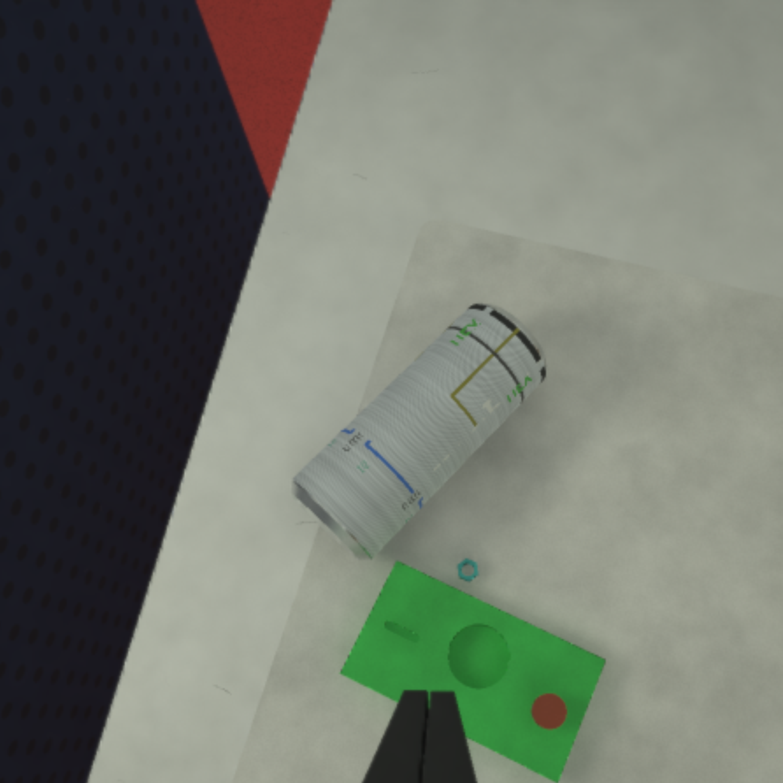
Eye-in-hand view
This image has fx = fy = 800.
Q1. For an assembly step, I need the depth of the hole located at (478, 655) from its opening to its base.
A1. 8 mm

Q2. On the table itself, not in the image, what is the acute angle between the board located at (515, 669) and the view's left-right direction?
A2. 27 deg

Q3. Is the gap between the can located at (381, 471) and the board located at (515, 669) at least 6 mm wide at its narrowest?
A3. yes

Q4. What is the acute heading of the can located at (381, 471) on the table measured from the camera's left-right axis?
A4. 46 deg

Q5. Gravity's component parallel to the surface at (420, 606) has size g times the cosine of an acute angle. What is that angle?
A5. 90 deg

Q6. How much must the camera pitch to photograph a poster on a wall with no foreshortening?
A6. 67 deg

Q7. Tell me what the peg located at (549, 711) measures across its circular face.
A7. 15 mm

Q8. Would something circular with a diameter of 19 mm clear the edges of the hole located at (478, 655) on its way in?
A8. yes

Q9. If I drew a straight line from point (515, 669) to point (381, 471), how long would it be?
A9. 111 mm

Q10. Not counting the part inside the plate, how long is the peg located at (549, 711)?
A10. 9 mm

